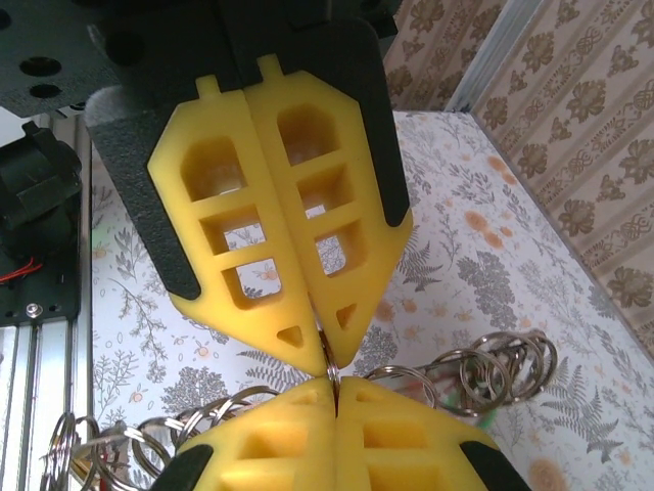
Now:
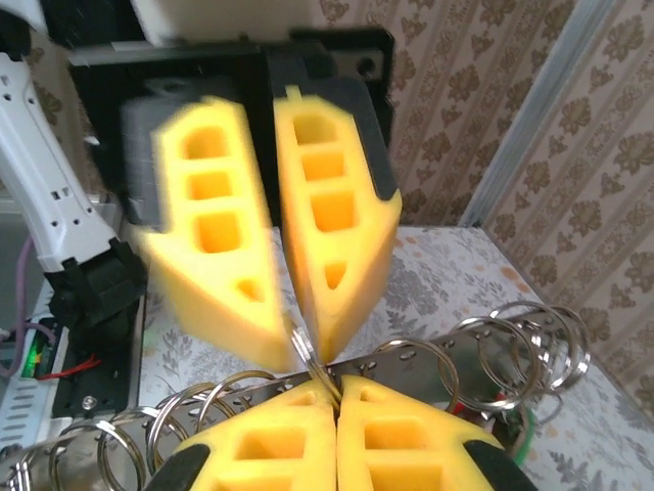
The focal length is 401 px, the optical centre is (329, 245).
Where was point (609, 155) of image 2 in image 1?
[628, 23]
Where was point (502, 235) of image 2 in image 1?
[491, 122]
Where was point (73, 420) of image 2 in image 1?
[18, 332]
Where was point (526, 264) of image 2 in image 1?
[515, 154]
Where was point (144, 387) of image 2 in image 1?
[97, 291]
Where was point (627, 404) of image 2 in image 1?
[599, 295]
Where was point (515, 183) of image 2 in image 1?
[513, 60]
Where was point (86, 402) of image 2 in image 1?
[30, 310]
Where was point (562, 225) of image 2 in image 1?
[559, 109]
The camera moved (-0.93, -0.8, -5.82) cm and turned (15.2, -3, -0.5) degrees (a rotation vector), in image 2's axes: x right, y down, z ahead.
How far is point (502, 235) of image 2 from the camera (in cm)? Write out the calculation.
Same point in image 1: (491, 122)
Lens distortion: small
With the camera's turn undone = (491, 122) rotated by (-15.2, 3, 0.5) degrees = (509, 232)
Parallax in x = 509 - 502 = 7 px, too small to triangulate
Depth by eye: about 93.0 cm
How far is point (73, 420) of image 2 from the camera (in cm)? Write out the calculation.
Same point in image 1: (18, 332)
Lens distortion: small
With the camera's turn undone = (18, 332) rotated by (-15.2, 3, 0.5) degrees = (21, 444)
Parallax in x = 21 - 73 = -52 px
Pixels from centre = 21 - 329 = -308 px
Depth = (focal length * move right - pixels from centre * move ahead) / parallax = (401 * (-0.93) - (-308) * (-5.82)) / (-52) = (-372.93 - 1792.56) / (-52) = -2165.49 / (-52) = 41.6 cm
